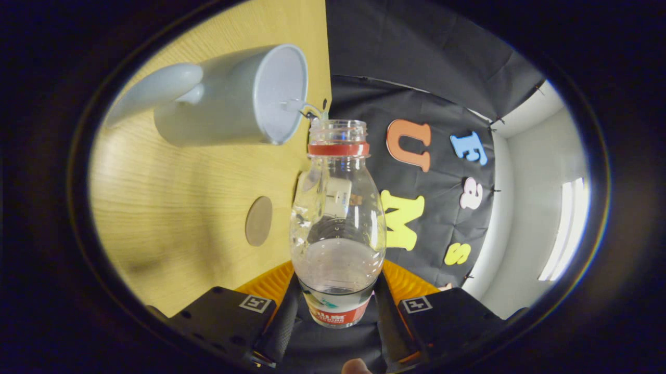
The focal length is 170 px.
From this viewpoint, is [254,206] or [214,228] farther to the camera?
[254,206]

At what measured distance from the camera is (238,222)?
23.7 centimetres

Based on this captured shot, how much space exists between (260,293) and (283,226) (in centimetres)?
34.6

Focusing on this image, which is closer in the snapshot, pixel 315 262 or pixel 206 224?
pixel 315 262

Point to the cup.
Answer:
(234, 98)

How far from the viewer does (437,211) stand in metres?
0.924

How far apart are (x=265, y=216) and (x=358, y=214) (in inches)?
11.19

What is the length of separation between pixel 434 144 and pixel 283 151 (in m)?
0.951

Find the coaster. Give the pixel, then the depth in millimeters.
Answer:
[259,220], 299 millimeters

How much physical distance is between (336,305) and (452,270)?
1.356 metres

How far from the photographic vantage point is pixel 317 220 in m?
0.090

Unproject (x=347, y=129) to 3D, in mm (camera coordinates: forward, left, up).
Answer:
(83, -5, 38)

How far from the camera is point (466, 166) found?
0.970 meters

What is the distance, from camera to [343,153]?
3.36 inches

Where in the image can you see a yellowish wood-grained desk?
[177,208]

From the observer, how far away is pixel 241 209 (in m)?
0.247

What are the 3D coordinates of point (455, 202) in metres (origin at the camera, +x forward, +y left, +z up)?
(0.946, -0.780, -0.070)

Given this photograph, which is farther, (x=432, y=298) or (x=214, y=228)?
(x=214, y=228)

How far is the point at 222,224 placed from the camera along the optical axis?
0.656ft

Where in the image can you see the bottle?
(337, 218)

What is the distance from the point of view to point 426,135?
3.021ft
